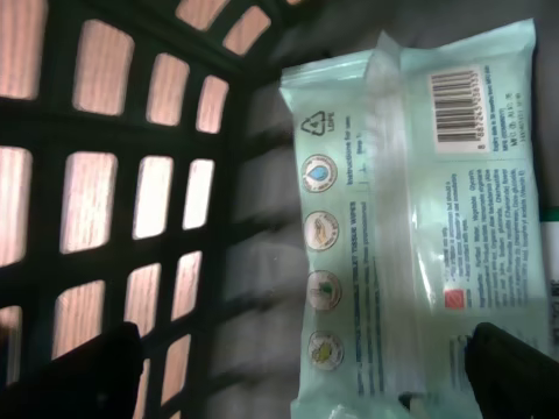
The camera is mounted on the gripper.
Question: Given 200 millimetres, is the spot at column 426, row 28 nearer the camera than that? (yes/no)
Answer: Yes

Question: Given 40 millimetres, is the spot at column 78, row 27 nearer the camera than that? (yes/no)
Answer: No

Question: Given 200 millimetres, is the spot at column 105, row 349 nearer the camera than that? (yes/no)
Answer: Yes

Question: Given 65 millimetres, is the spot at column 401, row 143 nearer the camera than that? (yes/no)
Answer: No

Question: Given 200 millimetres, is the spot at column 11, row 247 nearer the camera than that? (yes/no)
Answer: Yes

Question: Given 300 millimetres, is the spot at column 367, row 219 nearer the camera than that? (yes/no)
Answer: Yes

